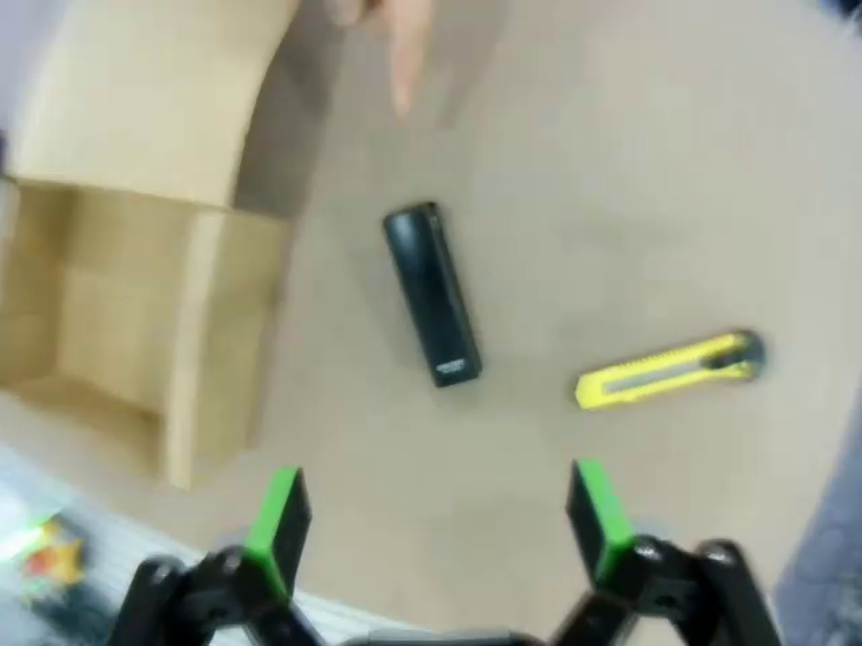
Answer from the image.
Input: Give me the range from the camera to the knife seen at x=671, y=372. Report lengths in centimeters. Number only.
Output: 31.0
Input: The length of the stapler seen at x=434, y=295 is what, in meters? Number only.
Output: 0.110
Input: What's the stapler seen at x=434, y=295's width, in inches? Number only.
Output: 1.3
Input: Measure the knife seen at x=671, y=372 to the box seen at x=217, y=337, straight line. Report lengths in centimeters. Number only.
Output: 30.0
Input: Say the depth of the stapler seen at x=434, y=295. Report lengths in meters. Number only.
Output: 0.283
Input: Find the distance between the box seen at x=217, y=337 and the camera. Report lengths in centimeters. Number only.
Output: 28.1
